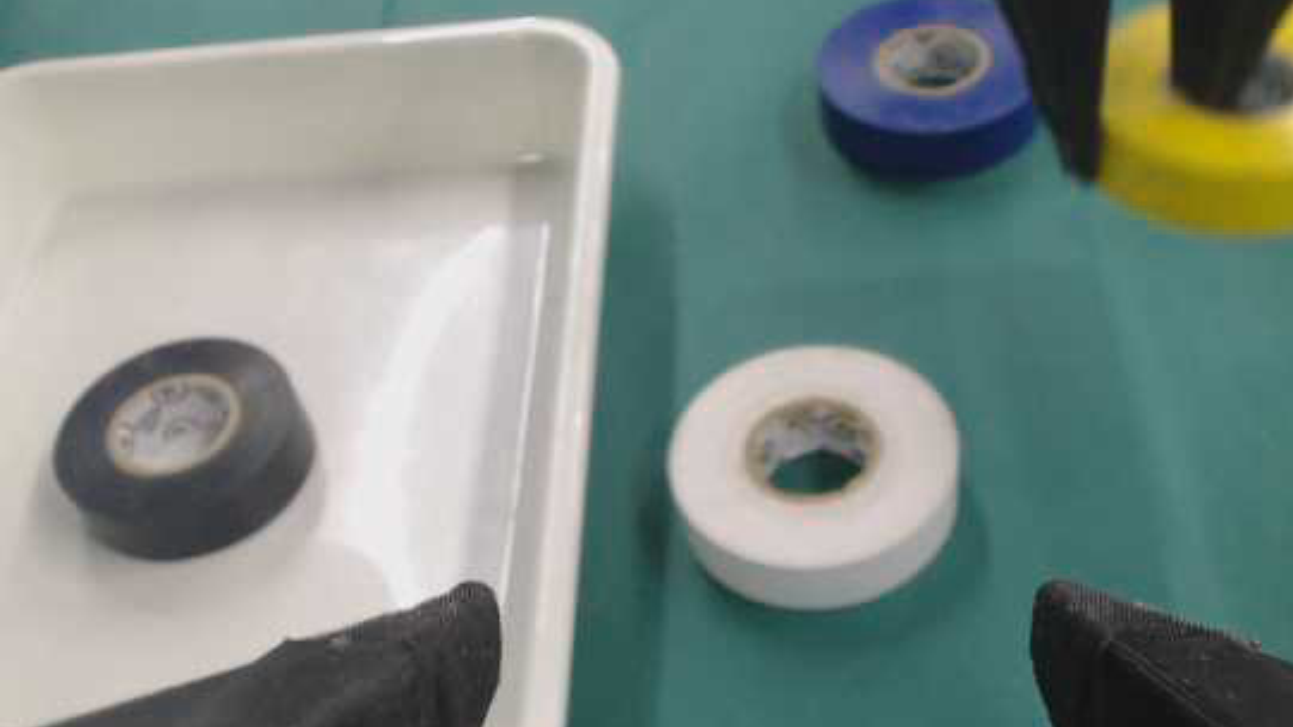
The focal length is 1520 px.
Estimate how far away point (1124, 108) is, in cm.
29.1
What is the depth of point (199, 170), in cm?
51.1
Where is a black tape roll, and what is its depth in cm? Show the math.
Position in the image: (182, 450)
Opposite edges: (75, 503), (291, 395)
Apparent size = sqrt((291 - 75)^2 + (503 - 395)^2) = 241 px
Real size ≈ 6.4 cm
Depth = focal length * real size / apparent size = 1520 * 6.4 / 241 = 40.4 cm
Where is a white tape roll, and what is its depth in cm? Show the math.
Position in the image: (842, 546)
Opposite edges: (670, 478), (957, 478)
Apparent size = 957 - 670 = 287 px
Real size ≈ 7.4 cm
Depth = focal length * real size / apparent size = 1520 * 7.4 / 287 = 39.2 cm
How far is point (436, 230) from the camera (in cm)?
49.1
